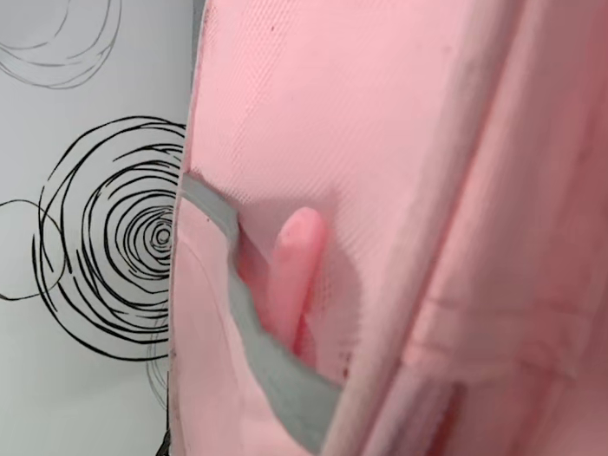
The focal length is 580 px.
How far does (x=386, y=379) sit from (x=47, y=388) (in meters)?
0.790

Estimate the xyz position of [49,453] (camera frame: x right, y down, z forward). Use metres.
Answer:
(-0.355, 0.295, 0.750)

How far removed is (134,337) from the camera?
790mm

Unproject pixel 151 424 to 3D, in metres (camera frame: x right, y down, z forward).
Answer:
(-0.225, 0.271, 0.806)

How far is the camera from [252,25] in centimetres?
16.5

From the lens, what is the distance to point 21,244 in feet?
2.386

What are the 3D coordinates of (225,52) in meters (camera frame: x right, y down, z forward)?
(-0.025, -0.049, 0.183)

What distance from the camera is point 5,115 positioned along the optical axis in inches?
28.19

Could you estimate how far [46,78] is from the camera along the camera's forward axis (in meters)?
0.733

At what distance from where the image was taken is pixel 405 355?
69 mm

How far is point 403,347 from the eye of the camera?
6.9cm

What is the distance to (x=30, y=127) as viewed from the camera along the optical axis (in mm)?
728

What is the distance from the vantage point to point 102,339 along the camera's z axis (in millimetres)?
773
